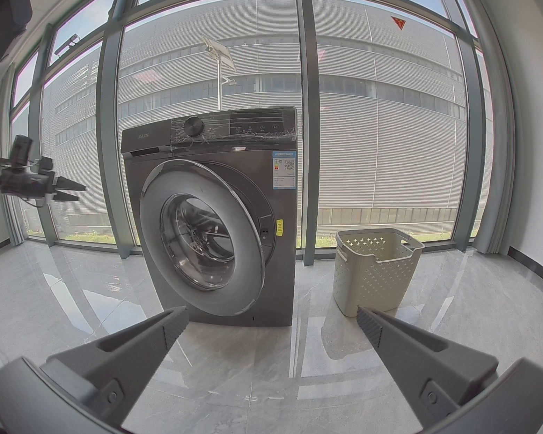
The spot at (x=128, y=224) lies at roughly 50.0 in from the camera.
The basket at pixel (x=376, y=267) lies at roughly 25.2 in from the camera.
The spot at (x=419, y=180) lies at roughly 44.0 in from the camera.
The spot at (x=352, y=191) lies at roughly 45.2 in from the camera.
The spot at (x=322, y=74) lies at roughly 35.7 in from the camera.
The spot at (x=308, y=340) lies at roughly 25.3 in from the camera.
